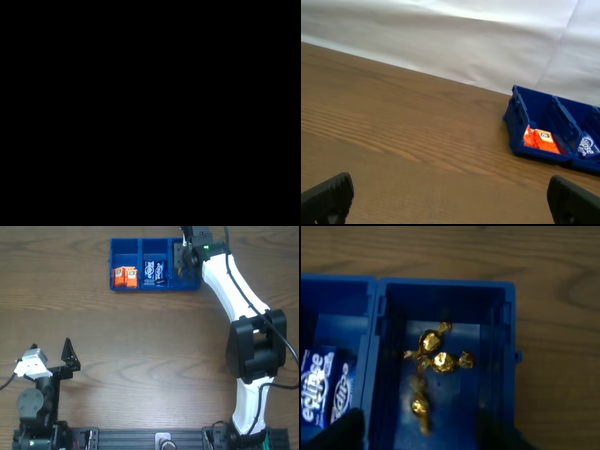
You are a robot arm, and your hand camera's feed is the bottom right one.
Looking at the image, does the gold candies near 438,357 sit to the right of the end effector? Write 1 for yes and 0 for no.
1
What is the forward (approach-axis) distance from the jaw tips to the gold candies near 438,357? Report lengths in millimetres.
Roughly 113 millimetres
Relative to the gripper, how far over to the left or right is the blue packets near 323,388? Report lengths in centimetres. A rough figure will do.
Left: 10 centimetres
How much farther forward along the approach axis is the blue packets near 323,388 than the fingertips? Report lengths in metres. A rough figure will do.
Roughly 0.08 metres
